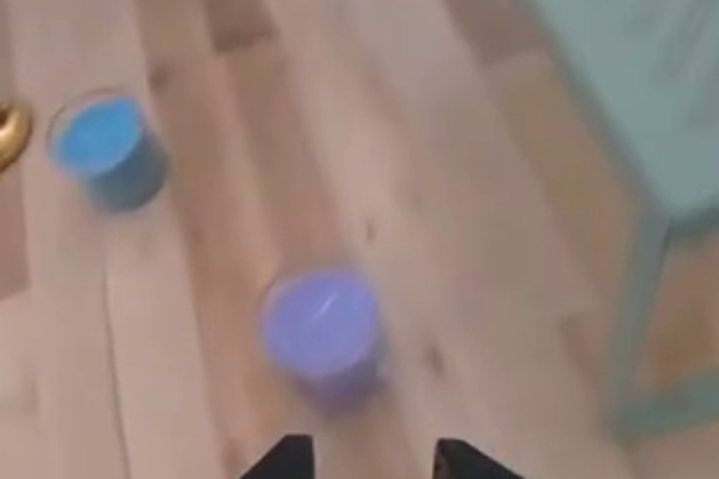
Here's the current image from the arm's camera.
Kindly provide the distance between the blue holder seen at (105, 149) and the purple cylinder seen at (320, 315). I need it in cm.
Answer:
16.1 cm.
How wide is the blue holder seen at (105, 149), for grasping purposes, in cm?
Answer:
4.6 cm.
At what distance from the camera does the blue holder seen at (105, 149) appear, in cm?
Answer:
38.2 cm.
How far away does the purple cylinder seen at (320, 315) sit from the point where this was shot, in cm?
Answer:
30.0 cm.
